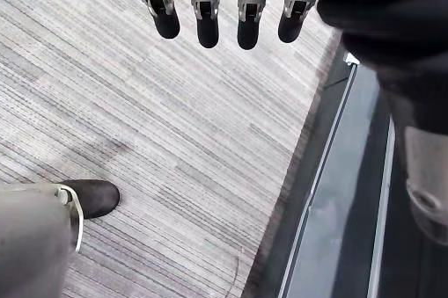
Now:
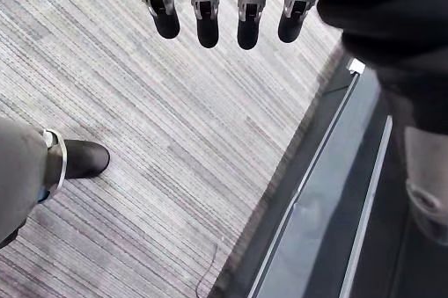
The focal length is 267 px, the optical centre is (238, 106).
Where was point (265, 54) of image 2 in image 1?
[260, 58]
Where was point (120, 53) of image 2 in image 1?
[115, 81]
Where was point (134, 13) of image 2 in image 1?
[124, 39]
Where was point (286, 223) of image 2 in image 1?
[303, 228]
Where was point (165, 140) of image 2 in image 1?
[171, 160]
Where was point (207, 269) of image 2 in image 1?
[231, 283]
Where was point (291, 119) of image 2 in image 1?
[295, 118]
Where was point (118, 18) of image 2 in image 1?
[109, 47]
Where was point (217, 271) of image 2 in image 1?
[242, 283]
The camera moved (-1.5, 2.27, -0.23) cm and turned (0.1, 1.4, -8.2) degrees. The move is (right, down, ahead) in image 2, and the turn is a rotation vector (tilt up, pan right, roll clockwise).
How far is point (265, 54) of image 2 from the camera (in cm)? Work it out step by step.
Match in image 1: (260, 58)
Lens distortion: small
Without the rotation = (260, 58) rotated by (-0.1, -1.4, 8.2) degrees = (260, 62)
Parallax in y = 62 - 54 = 8 px, too small to triangulate
Depth by eye ≈ 76.7 cm
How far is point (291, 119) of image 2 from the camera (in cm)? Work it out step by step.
Match in image 1: (295, 118)
Lens distortion: small
Without the rotation = (295, 118) rotated by (-0.1, -1.4, 8.2) degrees = (286, 126)
Parallax in y = 126 - 119 = 7 px, too small to triangulate
Depth by eye ≈ 75.6 cm
